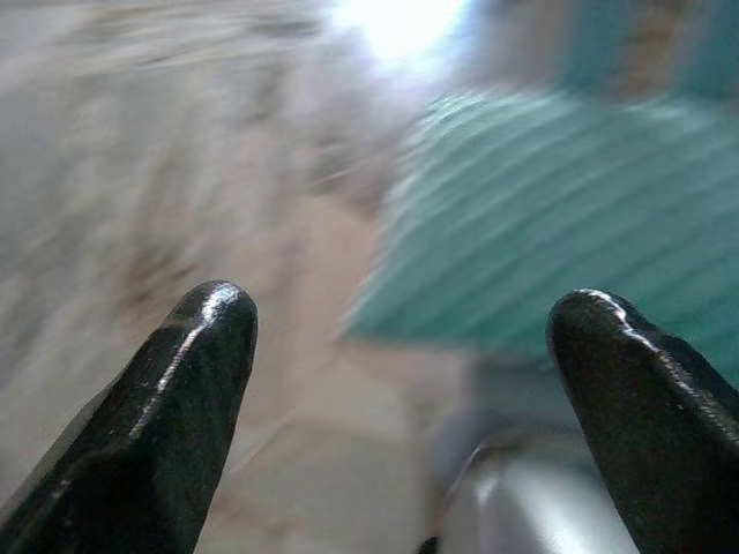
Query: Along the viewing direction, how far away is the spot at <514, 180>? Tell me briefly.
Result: Its depth is about 355 mm.
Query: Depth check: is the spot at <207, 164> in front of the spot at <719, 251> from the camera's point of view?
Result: No.
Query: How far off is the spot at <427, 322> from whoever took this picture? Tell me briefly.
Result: About 343 mm from the camera.
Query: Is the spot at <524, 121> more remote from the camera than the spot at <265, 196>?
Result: No.
